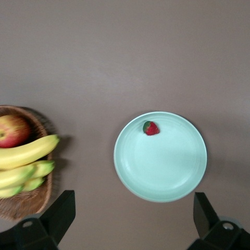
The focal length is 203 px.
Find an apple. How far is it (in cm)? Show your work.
Location: (6, 131)
Endpoints: (5, 115), (11, 147)
Span in the image = √((11 − 5)² + (147 − 115)²) = 33 px
True span ≈ 6.7 cm
Depth = focal length × true span ÷ span in the image = 203 × 6.7 ÷ 33 = 41.2 cm
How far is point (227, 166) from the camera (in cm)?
43.9
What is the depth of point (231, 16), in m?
0.401
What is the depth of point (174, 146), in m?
0.441
